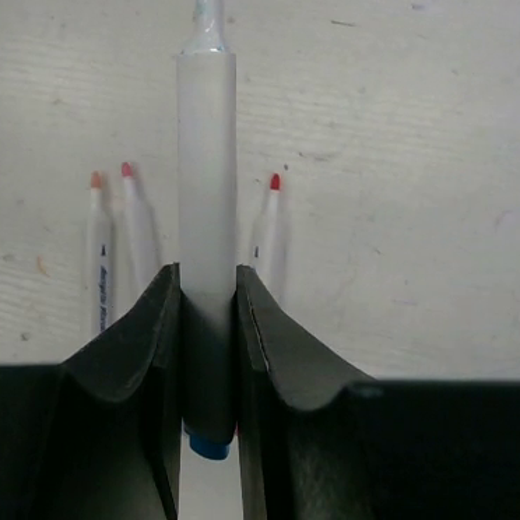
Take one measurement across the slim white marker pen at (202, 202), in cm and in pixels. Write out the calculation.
Physical size ≈ 1.2 cm
Edge pixels: (179, 202), (235, 202)
Size in the image = 235 − 179 = 56 px
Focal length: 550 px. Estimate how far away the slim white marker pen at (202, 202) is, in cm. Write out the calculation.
Depth = focal length × physical size / size in the image = 550 × 1.2 / 56 = 11.8 cm
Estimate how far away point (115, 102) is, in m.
0.241
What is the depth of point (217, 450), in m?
0.118
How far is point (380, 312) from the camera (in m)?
0.234
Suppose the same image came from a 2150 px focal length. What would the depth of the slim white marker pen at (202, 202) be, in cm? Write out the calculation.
Depth = focal length × physical size / size in the image = 2150 × 1.2 / 56 = 46.1 cm
